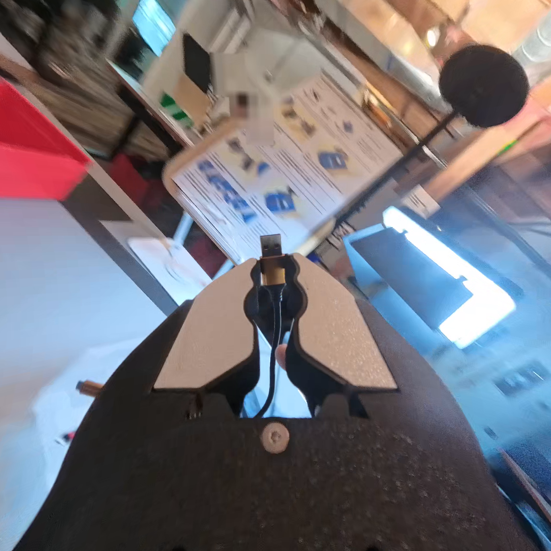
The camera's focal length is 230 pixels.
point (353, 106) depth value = 0.539 m.
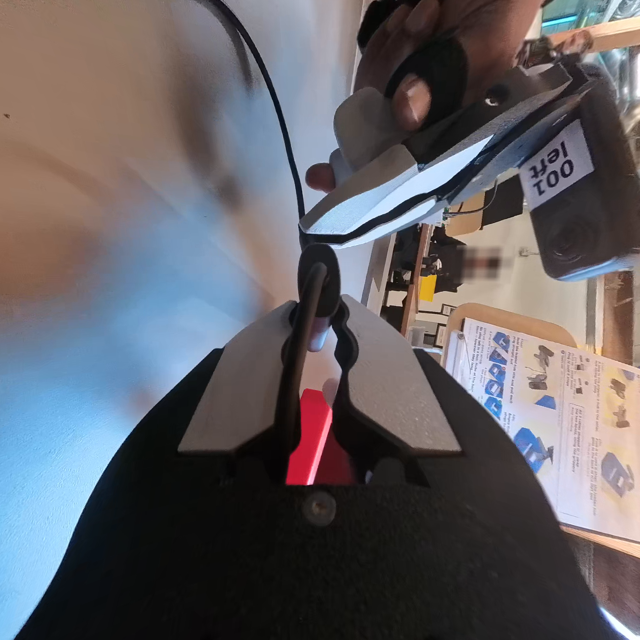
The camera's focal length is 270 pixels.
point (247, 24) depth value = 0.138 m.
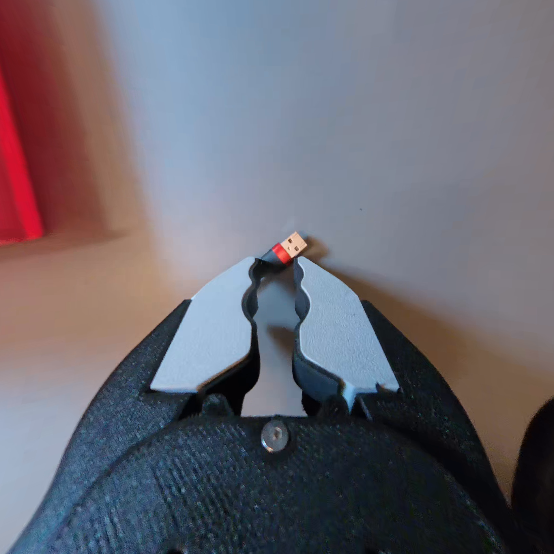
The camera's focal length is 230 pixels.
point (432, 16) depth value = 0.130 m.
